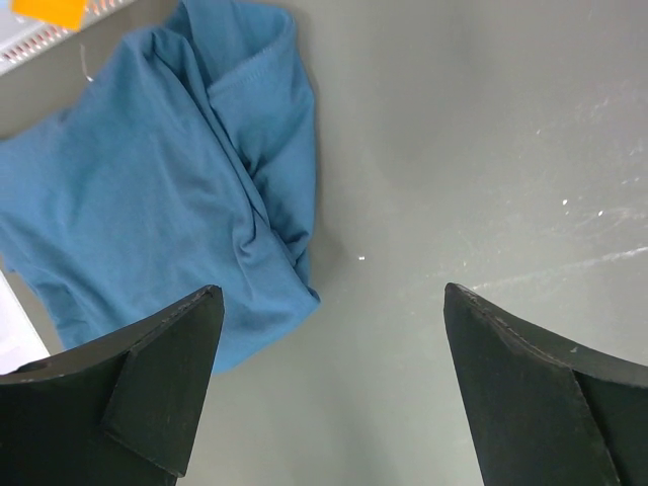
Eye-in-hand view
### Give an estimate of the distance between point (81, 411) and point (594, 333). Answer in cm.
28.7 centimetres

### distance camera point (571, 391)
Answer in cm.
6.8 centimetres

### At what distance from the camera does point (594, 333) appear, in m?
0.255 metres

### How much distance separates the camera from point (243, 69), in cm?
21.2 centimetres

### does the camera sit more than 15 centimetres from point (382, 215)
yes

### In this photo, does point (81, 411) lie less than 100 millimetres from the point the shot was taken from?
yes

